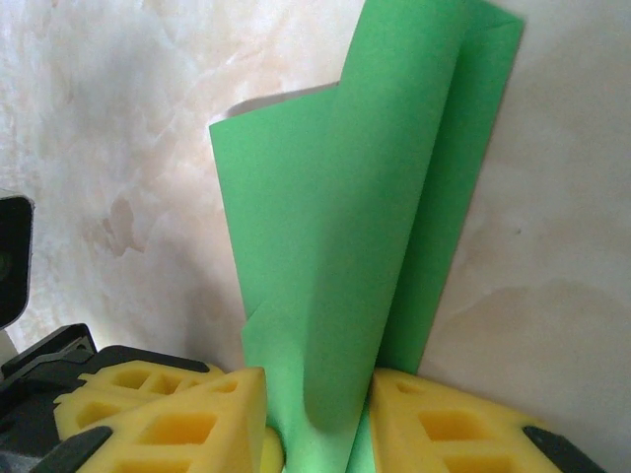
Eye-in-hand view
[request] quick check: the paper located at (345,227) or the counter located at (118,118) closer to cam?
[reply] the paper
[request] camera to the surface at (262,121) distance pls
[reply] 0.103 m
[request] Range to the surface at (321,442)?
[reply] 0.097 m
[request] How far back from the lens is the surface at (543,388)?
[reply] 0.069 m
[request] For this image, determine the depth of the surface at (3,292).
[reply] 0.122 m
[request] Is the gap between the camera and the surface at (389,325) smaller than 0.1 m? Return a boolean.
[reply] true
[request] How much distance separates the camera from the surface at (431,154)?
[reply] 0.069 m
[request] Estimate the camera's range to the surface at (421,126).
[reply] 0.066 m
